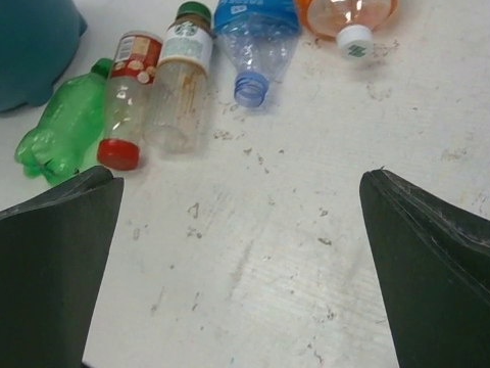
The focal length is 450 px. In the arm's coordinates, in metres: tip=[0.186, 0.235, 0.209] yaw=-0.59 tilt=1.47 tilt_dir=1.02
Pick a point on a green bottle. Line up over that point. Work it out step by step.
Green bottle: at (63, 128)
Spot straight below the gripper: (342, 303)
Gap right in the image ≈ -0.246 m
Gap up in the image ≈ 0.169 m
Image right, in the arm's axes = (cos(yaw), sin(yaw)) = (cos(-0.59), sin(-0.59)) = (0.831, -0.556)
Image up, in the arm's axes = (-sin(yaw), cos(yaw)) = (0.556, 0.831)
Move = gap right × image right + gap up × image up = -0.246 × (0.831, -0.556) + 0.169 × (0.556, 0.831) = (-0.110, 0.277) m
Target = tip + move = (0.186, 0.235) + (-0.110, 0.277) = (0.076, 0.512) m
Distance to move = √((-0.110)² + 0.277²) = 0.298 m
Lined up before the move (within 0.02 m)? 0.298 ≥ 0.02, so no
